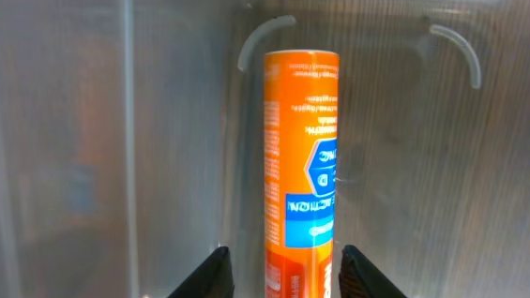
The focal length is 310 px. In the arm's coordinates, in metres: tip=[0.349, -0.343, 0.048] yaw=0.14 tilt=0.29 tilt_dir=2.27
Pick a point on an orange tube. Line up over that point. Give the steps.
Orange tube: at (289, 163)
Where the gripper would land: (296, 229)
Offset right in the picture ~ -0.003 m
Offset up in the picture ~ 0.027 m
Picture right, in the arm's axes = (cos(yaw), sin(yaw)) = (cos(0.14), sin(0.14)) = (0.990, 0.140)
Picture up, in the arm's axes = (-sin(yaw), cos(yaw)) = (-0.140, 0.990)
Move = offset right * picture right + offset up * picture up = -0.003 * (0.990, 0.140) + 0.027 * (-0.140, 0.990) = (-0.007, 0.026) m
New position = tip + move = (0.349, -0.343) + (-0.007, 0.026) = (0.342, -0.317) m
Distance to move = sqrt((-0.007)**2 + 0.026**2) = 0.027 m
Lined up to begin with (within 0.02 m)? 0.027 >= 0.02, so no
